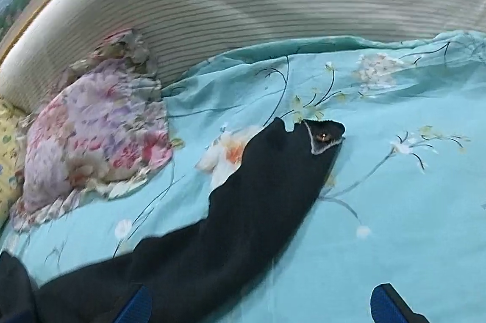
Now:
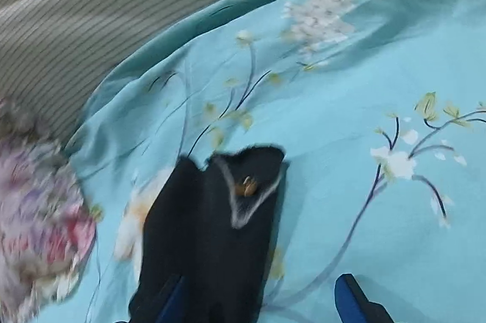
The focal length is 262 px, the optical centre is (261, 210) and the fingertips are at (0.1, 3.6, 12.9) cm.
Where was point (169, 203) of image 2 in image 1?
[263, 140]
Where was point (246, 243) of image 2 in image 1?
[317, 164]
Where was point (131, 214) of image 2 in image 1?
[220, 145]
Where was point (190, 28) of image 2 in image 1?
[294, 47]
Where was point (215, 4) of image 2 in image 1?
[316, 38]
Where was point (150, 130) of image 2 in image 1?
[246, 100]
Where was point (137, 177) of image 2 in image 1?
[226, 127]
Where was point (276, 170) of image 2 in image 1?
[338, 136]
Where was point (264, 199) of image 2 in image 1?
[332, 145]
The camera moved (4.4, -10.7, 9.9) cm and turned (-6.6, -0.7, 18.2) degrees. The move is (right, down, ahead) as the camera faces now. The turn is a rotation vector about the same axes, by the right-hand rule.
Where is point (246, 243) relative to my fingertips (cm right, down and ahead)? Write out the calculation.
Same point in image 1: (317, 164)
Lens distortion: small
With the camera's turn undone = (317, 164) rotated by (6.6, 0.7, -18.2) degrees = (299, 116)
Shift in y = 116 - 243 = -127 px
Pixels from centre = 116 - 210 = -94 px
Depth = (focal length × move down - pixels from centre × move ahead) / shift = (262 × (-10.7) - (-94) × 9.9) / (-127) = (-2803.4 - (-930.6)) / (-127) = -1872.8 / (-127) = 14.7 cm
Right of the camera = (x - centre x) × depth / focal length = (246 - 261) × 14.7 / 262 = -0.8 cm
Down from the camera = (y - centre y) × depth / focal length = (243 - 210) × 14.7 / 262 = 1.9 cm
From the fingertips = (right, down, depth) - fingertips = (-0.8, 1.9, 14.7) - (0.1, 3.6, 12.9) = (-0.9, -1.7, 1.8) cm
Between the fingers? no
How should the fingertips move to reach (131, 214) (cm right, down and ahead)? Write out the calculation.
Same point in image 1: (220, 145)
Lens distortion: large, but it has little effect on this depth
With the camera's turn undone = (220, 145) rotated by (6.6, 0.7, -18.2) degrees = (198, 129)
Shift in y = 129 - 214 = -85 px
Pixels from centre = 129 - 210 = -81 px
Depth = (focal length × move down - pixels from centre × move ahead) / shift = (262 × (-10.7) - (-81) × 9.9) / (-85) = (-2803.4 - (-801.9)) / (-85) = -2001.5 / (-85) = 23.5 cm
Right of the camera ≈ -12.8 cm
Down from the camera ≈ 0.4 cm
From the fingertips = (right, down, depth) - fingertips = (-12.8, 0.4, 23.5) - (0.1, 3.6, 12.9) = (-12.9, -3.2, 10.6) cm
Between the fingers? no
